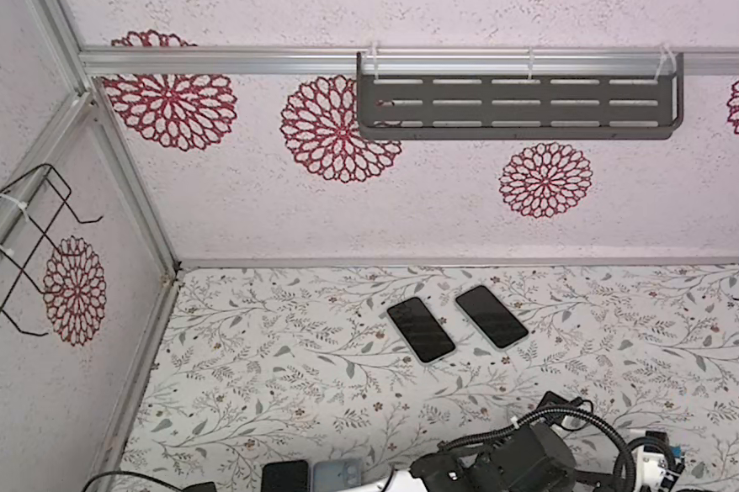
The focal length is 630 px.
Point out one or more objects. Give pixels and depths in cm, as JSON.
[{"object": "phone in grey case", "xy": [427, 337], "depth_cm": 111.9}, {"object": "black phone", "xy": [491, 314], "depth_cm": 114.6}]
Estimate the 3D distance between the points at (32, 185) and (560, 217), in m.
0.865
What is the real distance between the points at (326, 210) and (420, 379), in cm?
37.7
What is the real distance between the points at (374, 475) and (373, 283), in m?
0.400
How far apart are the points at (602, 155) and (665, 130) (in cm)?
16.1
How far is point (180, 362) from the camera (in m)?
1.083
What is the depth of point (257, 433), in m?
1.005
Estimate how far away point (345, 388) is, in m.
1.056
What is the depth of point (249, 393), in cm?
104.7
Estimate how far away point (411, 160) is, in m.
1.108
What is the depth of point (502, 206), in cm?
119.0
